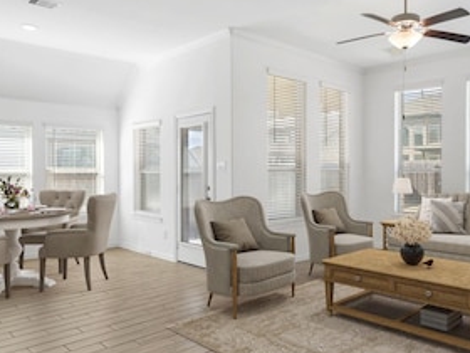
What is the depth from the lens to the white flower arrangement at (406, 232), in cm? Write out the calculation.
Edges: (386, 232), (432, 229)
Actual size parallel to the image plane ≈ 39.4 cm
Size in the image = √((432 − 386)² + (232 − 229)²) = 46 px
Focal length ≈ 440 px
Depth = focal length × actual size ÷ size in the image = 440 × 39.4 ÷ 46 = 376.9 cm
